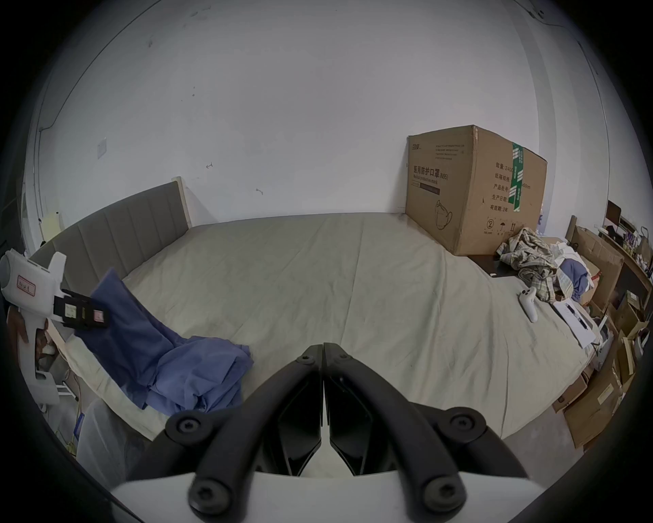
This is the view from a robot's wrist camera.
Query: Is the spot at pixel 486,213 further back in the scene than the spot at pixel 206,173?
Result: nope
Query: Is the spot at pixel 302,194 further back in the scene than the spot at pixel 224,383?
Result: yep
Query: Is the spot at pixel 244,386 further back in the scene than the spot at pixel 497,277?
Result: nope
Query: Say how far the spot at pixel 224,383 is from the spot at pixel 206,173. In mm, please. No need to be exact. Write numbers in words.
Result: one thousand two hundred fifty-eight millimetres
Query: Depth estimate for the spot at pixel 492,204, please. In mm, please. No need to be exact. Write numbers in words.
Result: five hundred twenty-nine millimetres
Query: distance from the spot at pixel 486,213 to the spot at pixel 302,194? In mm, please. No need to be exact. Write numbers in words.
Result: nine hundred sixty-three millimetres
